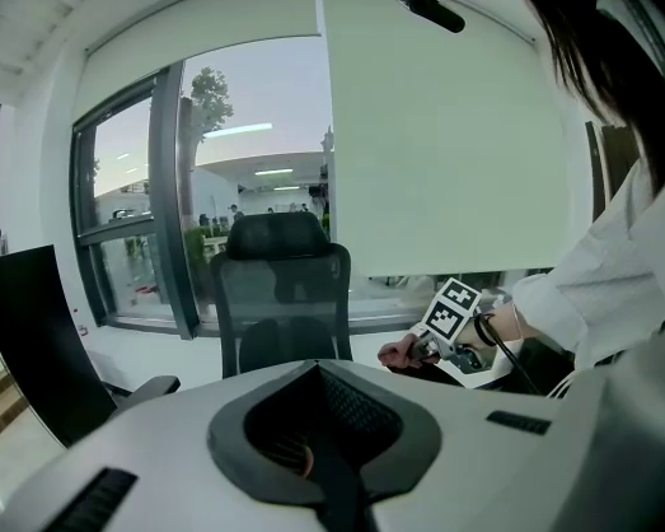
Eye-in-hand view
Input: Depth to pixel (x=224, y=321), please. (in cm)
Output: 58.8 cm
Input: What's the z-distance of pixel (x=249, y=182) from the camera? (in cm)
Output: 78.8 cm
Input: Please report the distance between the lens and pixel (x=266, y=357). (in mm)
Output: 574 mm
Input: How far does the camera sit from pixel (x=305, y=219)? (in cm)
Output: 68.2 cm
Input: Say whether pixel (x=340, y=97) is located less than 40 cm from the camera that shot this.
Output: No
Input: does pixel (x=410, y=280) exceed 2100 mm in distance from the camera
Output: No
